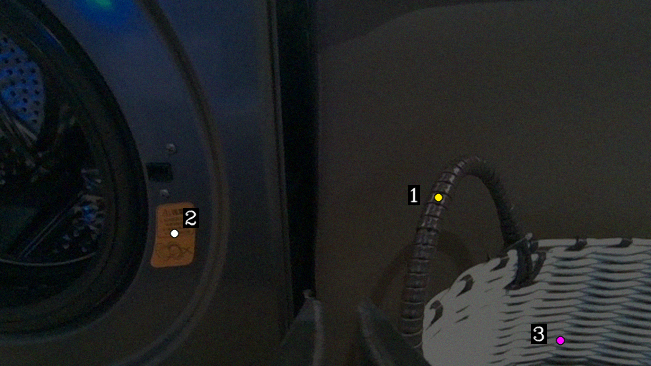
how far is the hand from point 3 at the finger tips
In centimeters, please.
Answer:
33.4 cm
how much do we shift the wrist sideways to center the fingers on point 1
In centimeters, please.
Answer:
right 6.3 cm
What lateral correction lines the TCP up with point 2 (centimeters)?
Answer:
left 10.0 cm
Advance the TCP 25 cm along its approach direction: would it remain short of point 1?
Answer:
no
